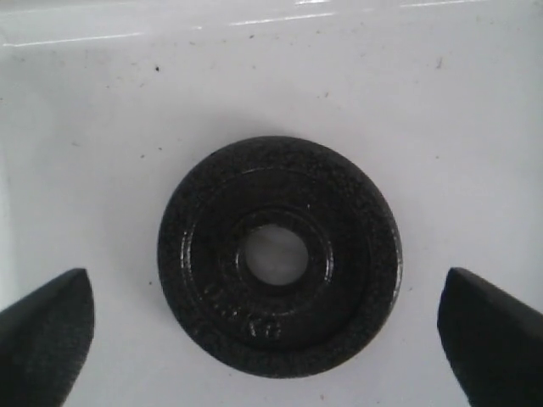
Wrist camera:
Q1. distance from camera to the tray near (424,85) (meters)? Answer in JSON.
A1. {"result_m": 0.158}

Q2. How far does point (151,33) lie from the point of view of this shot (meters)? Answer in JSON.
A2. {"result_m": 0.167}

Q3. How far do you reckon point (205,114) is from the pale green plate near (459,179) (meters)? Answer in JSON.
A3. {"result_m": null}

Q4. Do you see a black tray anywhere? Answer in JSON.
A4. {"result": false}

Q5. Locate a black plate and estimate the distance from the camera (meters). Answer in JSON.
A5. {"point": [279, 255], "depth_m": 0.170}

